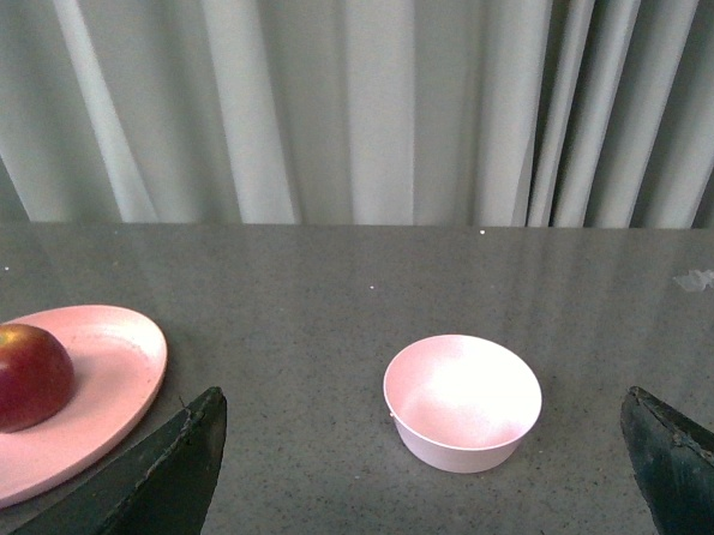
required lateral move for the apple:
left
the bowl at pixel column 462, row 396 offset from gripper (L/R):
right 6.1 cm
the bowl forward distance from tips along the tool axis:
25.0 cm
gripper advance needed to reach the apple:
22.2 cm
